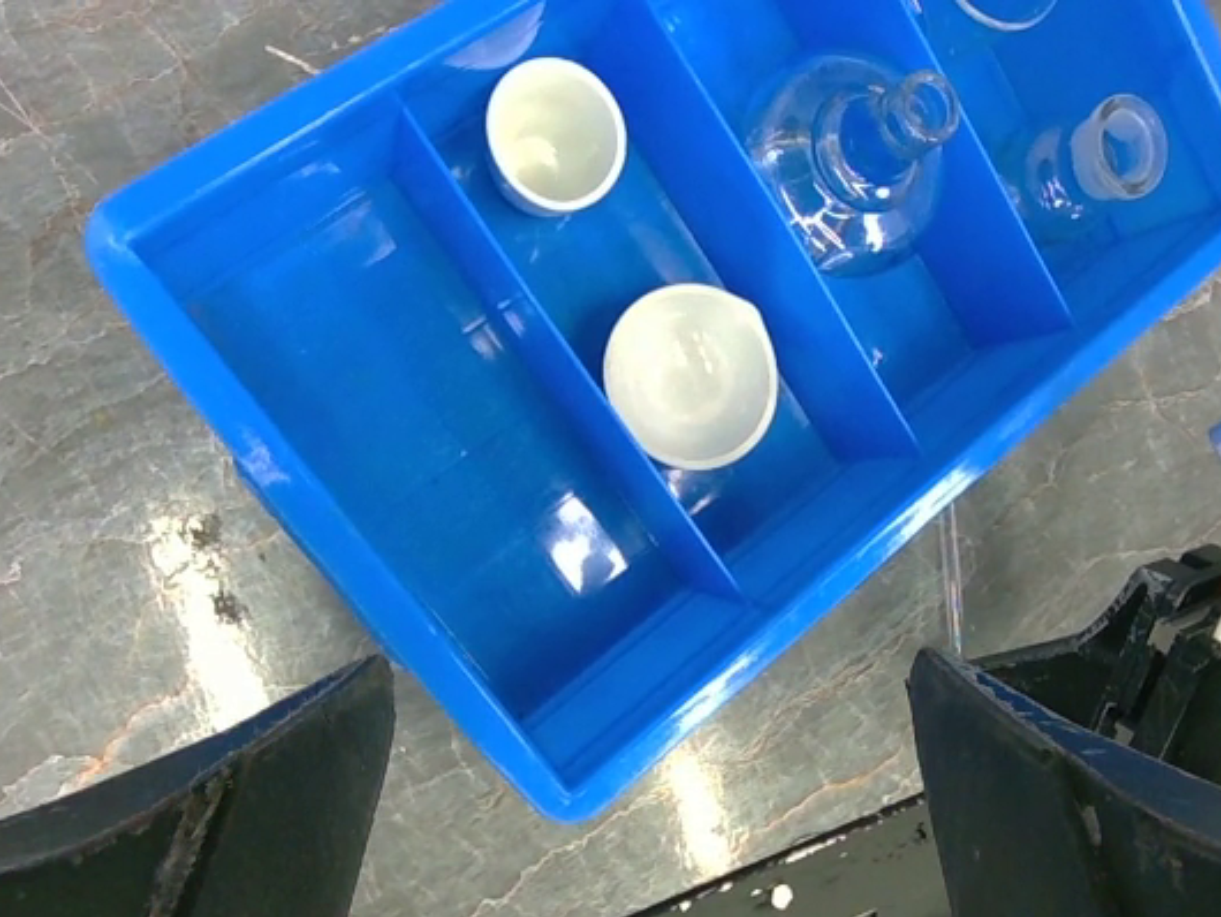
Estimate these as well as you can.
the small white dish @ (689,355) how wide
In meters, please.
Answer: about 0.064 meters
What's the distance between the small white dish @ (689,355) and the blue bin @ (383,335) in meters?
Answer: about 0.106 meters
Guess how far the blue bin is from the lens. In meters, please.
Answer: about 0.308 meters
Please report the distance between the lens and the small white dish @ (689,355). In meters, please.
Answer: about 0.324 meters
